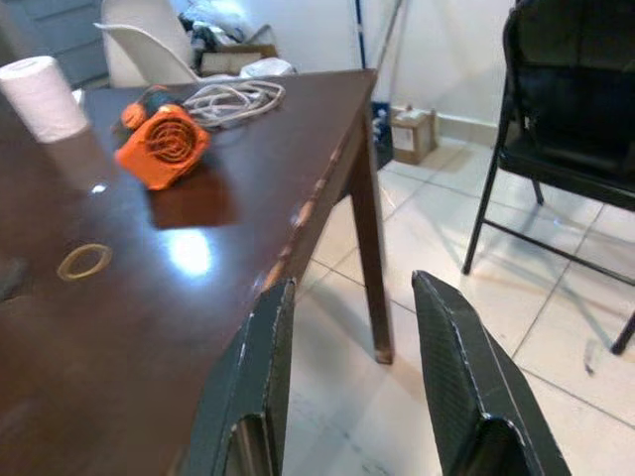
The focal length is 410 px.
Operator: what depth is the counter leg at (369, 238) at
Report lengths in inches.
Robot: 29.3 in.
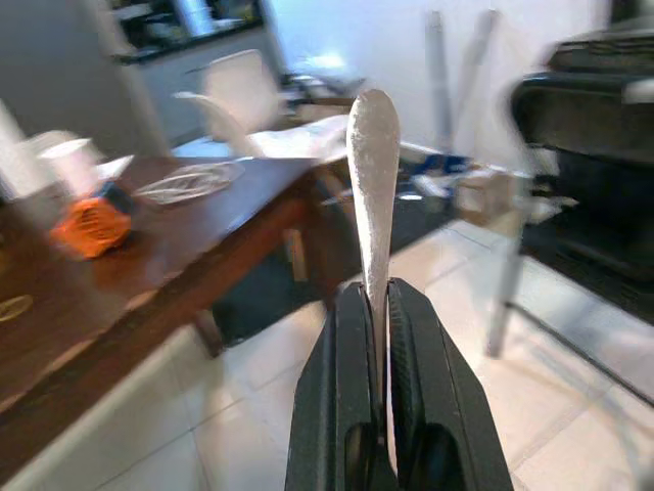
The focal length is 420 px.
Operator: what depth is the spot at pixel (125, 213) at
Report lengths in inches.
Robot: 21.6 in.
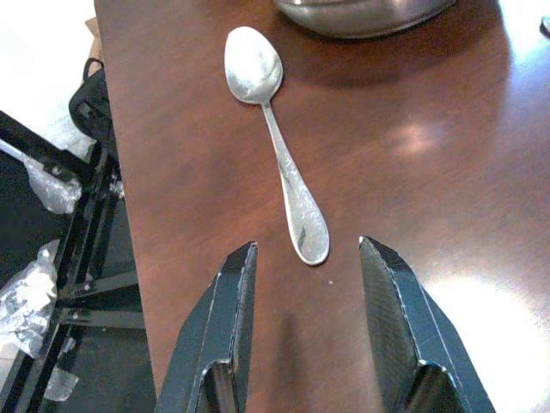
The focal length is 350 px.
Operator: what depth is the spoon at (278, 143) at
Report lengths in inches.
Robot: 7.5 in.
